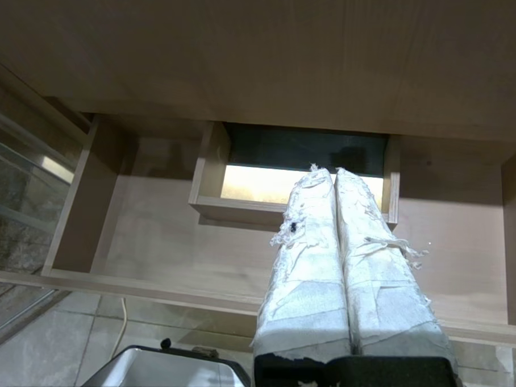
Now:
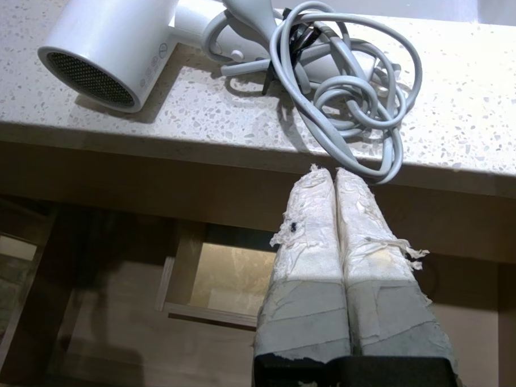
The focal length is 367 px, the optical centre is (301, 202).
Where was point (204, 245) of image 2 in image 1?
[228, 163]
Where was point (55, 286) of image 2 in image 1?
[96, 195]
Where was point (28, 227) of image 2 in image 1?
[69, 146]
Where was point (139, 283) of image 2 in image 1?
[170, 195]
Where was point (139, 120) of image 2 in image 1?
out of view
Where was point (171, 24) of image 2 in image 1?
out of view
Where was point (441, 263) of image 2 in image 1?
[448, 166]
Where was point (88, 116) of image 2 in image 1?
out of view
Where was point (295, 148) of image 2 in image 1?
out of view
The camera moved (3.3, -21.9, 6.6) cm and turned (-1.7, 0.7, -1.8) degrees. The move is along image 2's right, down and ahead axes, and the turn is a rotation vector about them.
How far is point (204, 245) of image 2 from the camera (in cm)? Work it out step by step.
In image 1: (228, 163)
Lens distortion: small
Without the rotation = (228, 163) rotated by (1.7, -0.7, 1.8) degrees = (224, 149)
Parallax in y = 149 - 245 = -96 px
Pixels from centre = 149 - 202 = -53 px
Depth = (focal length * move down - pixels from centre * move ahead) / parallax = (367 * (-21.9) - (-53) * 6.6) / (-96) = (-8037.3 - (-349.8)) / (-96) = -7687.5 / (-96) = 80.1 cm
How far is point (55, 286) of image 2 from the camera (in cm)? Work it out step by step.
In image 1: (96, 195)
Lens distortion: small
Without the rotation = (96, 195) rotated by (1.7, -0.7, 1.8) degrees = (90, 177)
Parallax in y = 177 - 286 = -109 px
Pixels from centre = 177 - 202 = -25 px
Depth = (focal length * move down - pixels from centre * move ahead) / parallax = (367 * (-21.9) - (-25) * 6.6) / (-109) = (-8037.3 - (-165)) / (-109) = -7872.3 / (-109) = 72.2 cm
